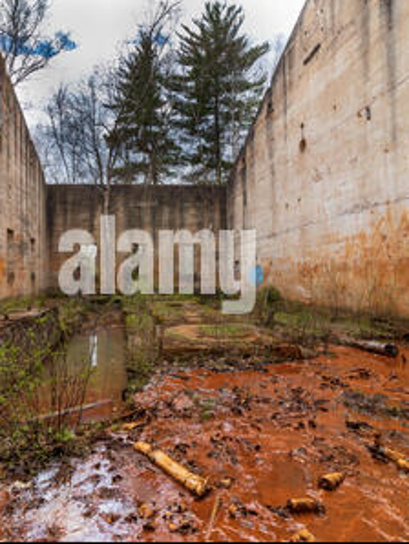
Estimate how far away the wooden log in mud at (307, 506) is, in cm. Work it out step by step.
Edge pixels: (286, 506), (323, 506)
Actual size ~ 19.7 cm
Apparent size = 323 - 286 = 37 px
Focal length ~ 340 px
Distance = focal length * actual size / apparent size = 340 * 19.7 / 37 = 181.0 cm
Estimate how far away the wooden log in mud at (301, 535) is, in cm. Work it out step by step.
Edge pixels: (290, 537), (316, 538)
Actual size ~ 11.8 cm
Apparent size = sqrt((316 - 290)**2 + (538 - 537)**2) = 26 px
Distance = focal length * actual size / apparent size = 340 * 11.8 / 26 = 154.3 cm
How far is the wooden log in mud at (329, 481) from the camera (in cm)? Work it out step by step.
Edge pixels: (318, 479), (344, 479)
Actual size ~ 15.0 cm
Apparent size = 344 - 318 = 26 px
Distance = focal length * actual size / apparent size = 340 * 15.0 / 26 = 196.2 cm
